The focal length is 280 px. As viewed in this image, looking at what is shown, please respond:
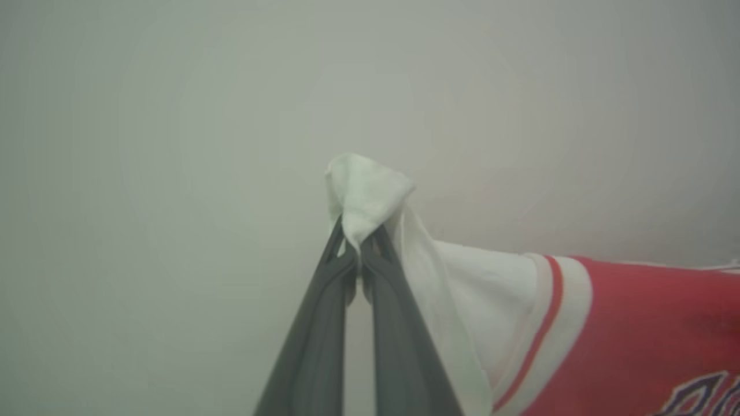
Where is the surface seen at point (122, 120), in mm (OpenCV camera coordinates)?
(-248, -80, 277)

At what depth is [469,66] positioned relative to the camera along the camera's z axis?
25.1 cm

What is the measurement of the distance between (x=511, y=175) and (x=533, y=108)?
6.6 cm

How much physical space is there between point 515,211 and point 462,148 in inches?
3.60

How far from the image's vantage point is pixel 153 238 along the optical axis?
29.0 cm

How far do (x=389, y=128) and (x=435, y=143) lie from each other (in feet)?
0.15

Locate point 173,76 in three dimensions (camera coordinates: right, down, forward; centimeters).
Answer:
(-18.6, -11.8, 26.6)

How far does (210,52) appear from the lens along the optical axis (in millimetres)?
259

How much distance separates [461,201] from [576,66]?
0.16m

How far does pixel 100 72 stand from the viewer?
26.0 centimetres

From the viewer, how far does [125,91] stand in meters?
0.27

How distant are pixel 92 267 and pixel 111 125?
150 millimetres

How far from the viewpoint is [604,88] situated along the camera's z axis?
0.25m

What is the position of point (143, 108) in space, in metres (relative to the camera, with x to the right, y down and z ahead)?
(-0.223, -0.090, 0.275)

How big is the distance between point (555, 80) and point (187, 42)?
1.117 ft

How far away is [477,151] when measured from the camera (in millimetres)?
275

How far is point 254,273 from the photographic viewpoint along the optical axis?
11.81 inches

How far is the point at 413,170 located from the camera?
0.28 m
